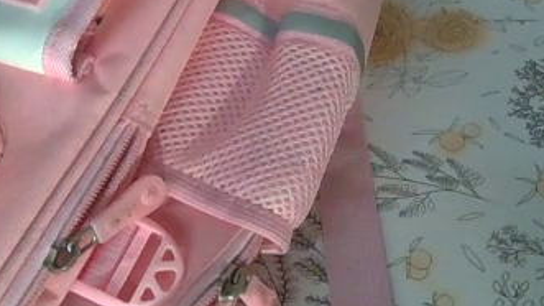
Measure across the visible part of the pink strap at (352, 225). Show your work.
Real span ≈ 2.5 cm
Opposite edges: (324, 229), (380, 223)
Apparent span = √((380 − 324)² + (229 − 223)²) = 56 px
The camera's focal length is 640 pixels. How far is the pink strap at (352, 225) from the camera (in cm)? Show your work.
Distance from the camera = focal length × real span ÷ apparent span = 640 × 2.5 ÷ 56 = 28.6 cm
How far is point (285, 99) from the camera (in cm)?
24.6
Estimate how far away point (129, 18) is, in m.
0.24
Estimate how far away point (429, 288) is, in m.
0.27
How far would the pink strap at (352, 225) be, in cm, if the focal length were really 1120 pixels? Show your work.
Distance from the camera = focal length × real span ÷ apparent span = 1120 × 2.5 ÷ 56 = 50.0 cm
